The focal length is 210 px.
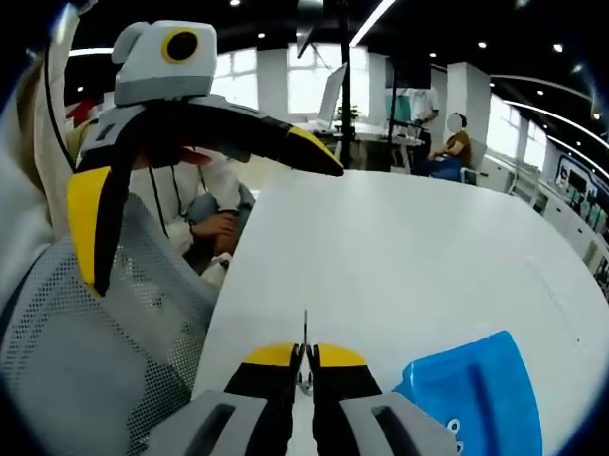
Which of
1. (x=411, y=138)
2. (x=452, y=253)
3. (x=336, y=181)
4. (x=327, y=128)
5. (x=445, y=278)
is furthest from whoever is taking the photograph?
(x=411, y=138)

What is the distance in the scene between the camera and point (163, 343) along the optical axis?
0.502ft

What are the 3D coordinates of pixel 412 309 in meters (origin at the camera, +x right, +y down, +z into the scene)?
(0.121, 0.089, 0.201)

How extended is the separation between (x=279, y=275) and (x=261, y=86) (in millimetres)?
4271

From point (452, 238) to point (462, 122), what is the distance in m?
2.026

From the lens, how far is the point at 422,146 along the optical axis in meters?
1.894

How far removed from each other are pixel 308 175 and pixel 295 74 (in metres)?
3.842

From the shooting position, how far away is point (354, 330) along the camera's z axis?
0.185 m

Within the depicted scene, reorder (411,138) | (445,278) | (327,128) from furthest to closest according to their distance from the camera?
1. (411,138)
2. (327,128)
3. (445,278)

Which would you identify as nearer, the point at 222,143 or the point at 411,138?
the point at 222,143

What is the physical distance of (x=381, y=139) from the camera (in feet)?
5.694

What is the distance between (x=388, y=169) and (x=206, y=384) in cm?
243.2

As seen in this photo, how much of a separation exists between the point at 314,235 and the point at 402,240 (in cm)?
14.3

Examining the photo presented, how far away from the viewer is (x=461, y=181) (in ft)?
5.022

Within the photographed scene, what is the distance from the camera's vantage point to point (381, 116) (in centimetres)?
358.2

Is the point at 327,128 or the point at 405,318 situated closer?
the point at 405,318

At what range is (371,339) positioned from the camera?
0.174 m

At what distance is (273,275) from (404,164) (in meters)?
2.104

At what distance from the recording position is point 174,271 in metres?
0.186

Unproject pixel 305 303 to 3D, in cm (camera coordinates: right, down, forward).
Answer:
(0.1, 8.1, 21.5)

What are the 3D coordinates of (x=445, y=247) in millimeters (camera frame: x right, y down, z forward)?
(236, 29, 296)

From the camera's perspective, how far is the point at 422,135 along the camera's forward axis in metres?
1.916

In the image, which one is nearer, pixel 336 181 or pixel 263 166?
pixel 336 181
